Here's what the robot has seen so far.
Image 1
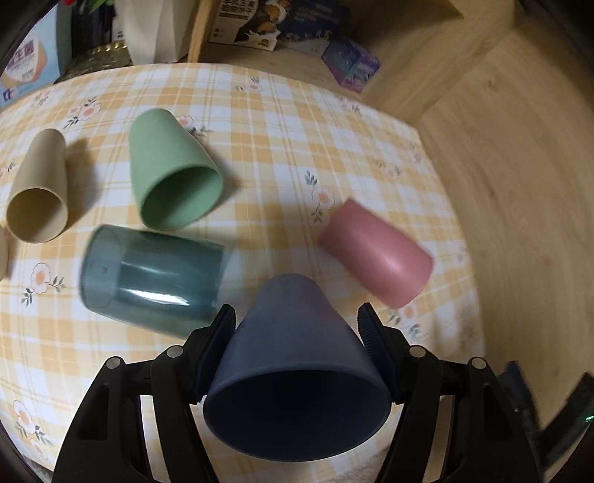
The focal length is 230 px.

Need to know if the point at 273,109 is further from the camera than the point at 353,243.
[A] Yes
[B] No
A
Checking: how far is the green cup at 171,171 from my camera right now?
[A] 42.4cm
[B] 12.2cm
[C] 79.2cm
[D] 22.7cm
B
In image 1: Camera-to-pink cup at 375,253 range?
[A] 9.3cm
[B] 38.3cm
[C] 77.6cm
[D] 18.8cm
D
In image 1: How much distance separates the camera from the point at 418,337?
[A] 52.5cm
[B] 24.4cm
B
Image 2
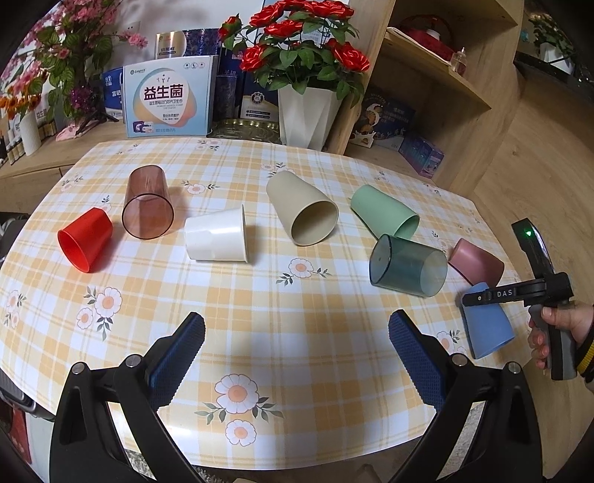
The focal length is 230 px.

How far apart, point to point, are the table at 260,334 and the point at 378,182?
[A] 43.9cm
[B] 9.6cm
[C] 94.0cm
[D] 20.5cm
A
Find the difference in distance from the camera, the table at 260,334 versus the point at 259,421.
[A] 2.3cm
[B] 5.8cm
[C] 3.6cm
B
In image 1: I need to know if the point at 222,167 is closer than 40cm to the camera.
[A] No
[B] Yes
B
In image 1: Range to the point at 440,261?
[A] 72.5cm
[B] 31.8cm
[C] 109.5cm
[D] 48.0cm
B
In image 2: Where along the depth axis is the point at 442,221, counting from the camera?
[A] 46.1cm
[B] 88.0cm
A
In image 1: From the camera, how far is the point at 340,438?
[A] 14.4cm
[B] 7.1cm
B
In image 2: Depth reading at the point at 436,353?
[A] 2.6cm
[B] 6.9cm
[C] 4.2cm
B
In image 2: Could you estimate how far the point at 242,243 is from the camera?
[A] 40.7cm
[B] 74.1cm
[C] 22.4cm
C
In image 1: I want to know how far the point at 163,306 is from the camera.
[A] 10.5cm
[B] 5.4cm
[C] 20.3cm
A
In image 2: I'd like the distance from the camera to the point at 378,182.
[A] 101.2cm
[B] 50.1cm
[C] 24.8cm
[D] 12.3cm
B
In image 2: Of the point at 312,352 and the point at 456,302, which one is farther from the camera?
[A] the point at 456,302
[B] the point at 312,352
A
